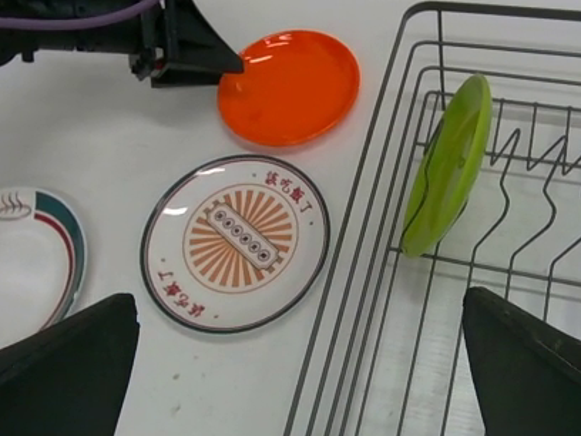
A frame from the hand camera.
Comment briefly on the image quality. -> Evenly lit, but slightly soft and grainy.
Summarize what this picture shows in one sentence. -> Several colorful plates lie on a white surface beside a dark wire dish rack holding one green plate, with parts of robot grippers in view.
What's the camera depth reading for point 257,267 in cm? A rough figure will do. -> Approximately 51 cm.
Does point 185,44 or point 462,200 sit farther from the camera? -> Point 185,44, it's more distant.
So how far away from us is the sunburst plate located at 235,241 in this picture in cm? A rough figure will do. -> I'd say 53 cm.
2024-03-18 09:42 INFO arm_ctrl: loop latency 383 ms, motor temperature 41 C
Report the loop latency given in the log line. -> The loop latency is 383 ms.
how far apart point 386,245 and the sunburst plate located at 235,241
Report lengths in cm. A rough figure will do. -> 14 cm
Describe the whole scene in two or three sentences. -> A white tabletop holds an orange plate, a white plate with an orange sunburst design and red Chinese characters, and a partly visible white plate with a colored rim. To the right, a dark wire rack holds a lime green plate standing on edge. Black gripper fingers show at the lower corners, and another dark gripper reaches in from the upper left.
